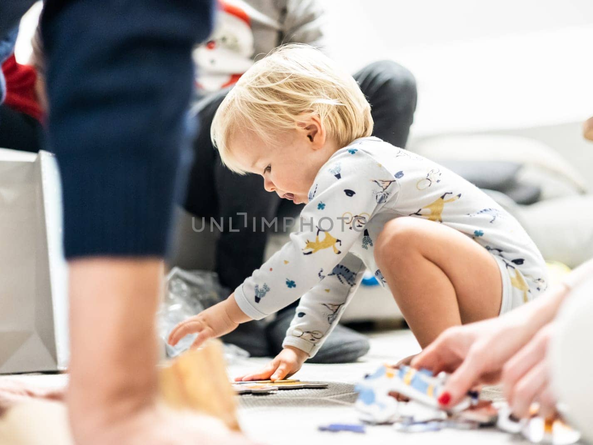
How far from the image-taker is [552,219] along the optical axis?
2110 millimetres

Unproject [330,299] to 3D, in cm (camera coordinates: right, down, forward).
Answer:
(6, 13, 99)

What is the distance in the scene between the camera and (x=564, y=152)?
2.60 meters

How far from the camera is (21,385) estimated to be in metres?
0.55

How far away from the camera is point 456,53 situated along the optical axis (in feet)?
9.12

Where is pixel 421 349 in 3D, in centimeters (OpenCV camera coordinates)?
(17, 17, 80)

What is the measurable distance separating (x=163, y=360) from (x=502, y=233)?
0.58m

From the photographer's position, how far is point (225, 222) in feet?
4.44

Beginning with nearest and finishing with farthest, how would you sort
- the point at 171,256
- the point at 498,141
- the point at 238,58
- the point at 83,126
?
the point at 83,126
the point at 171,256
the point at 238,58
the point at 498,141

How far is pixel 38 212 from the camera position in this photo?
1.16 metres

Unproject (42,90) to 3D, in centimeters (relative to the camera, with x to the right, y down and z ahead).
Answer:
(-17, -9, 39)

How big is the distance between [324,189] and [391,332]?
97 cm

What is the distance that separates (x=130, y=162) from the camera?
31 centimetres

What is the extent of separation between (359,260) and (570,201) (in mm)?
1456

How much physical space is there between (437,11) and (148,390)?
109 inches

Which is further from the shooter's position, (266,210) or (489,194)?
(489,194)

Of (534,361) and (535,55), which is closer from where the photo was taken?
(534,361)

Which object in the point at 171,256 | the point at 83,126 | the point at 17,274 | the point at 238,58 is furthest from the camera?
the point at 238,58

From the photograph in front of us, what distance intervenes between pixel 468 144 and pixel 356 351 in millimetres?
1680

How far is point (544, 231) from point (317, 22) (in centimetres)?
113

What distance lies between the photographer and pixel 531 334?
0.47 m

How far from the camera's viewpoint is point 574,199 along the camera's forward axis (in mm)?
2178

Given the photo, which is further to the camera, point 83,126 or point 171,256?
point 171,256
